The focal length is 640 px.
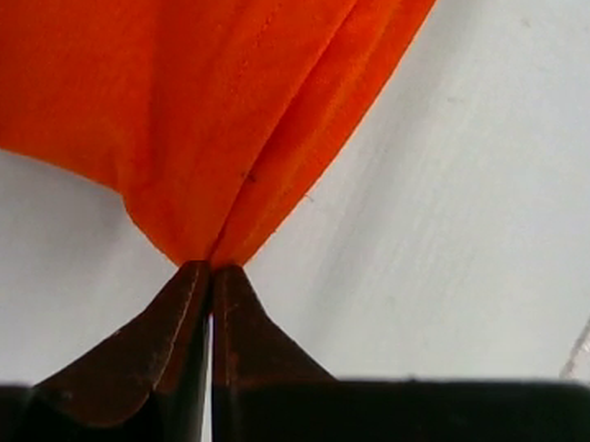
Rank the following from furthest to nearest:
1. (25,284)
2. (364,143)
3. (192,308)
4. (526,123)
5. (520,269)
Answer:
(520,269) → (526,123) → (364,143) → (25,284) → (192,308)

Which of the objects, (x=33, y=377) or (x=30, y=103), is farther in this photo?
(x=33, y=377)

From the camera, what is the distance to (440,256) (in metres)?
0.236

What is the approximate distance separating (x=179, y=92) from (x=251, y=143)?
21 millimetres

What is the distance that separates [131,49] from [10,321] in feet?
0.281

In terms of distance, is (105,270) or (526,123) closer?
(105,270)

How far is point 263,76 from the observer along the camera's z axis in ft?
0.488

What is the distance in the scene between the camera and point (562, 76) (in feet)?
0.754

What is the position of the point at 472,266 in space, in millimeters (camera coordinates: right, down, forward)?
(65, 17, 245)

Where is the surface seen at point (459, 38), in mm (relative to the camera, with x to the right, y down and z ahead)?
(52, -58, 205)

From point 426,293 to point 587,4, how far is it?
4.48 inches

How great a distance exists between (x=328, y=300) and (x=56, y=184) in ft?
0.328

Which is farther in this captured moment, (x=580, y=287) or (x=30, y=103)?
(x=580, y=287)

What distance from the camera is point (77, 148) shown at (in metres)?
0.151

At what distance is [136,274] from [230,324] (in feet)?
0.296

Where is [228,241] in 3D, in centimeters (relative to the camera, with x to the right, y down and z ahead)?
(-1.6, 0.5, 15.5)

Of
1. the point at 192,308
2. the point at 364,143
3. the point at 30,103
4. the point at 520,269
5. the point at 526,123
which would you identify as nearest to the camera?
the point at 192,308

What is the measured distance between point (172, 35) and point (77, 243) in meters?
0.066

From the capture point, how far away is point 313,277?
0.705 ft

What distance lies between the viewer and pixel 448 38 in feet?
0.668

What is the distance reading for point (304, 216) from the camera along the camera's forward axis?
20.4 centimetres

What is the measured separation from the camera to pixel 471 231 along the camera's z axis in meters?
0.238

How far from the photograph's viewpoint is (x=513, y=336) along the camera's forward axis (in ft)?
0.885
